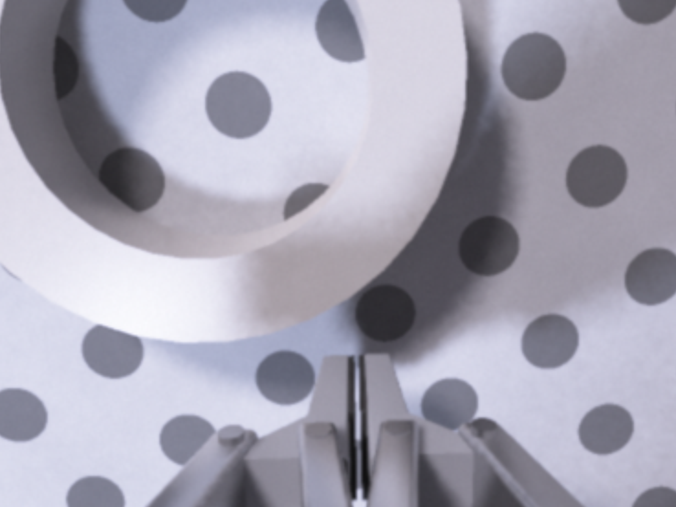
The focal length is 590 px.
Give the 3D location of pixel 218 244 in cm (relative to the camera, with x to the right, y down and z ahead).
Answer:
(-2.9, -0.2, 14.4)

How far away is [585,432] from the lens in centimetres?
16.8

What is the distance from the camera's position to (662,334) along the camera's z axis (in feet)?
0.527

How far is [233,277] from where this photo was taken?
13.2 centimetres

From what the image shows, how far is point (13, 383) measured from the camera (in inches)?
6.46

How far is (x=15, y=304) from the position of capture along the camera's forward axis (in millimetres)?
159

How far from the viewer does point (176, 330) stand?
0.135 meters

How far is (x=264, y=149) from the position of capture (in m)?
0.148

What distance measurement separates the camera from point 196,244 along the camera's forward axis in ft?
0.472

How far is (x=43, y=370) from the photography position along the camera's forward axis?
16.3 centimetres
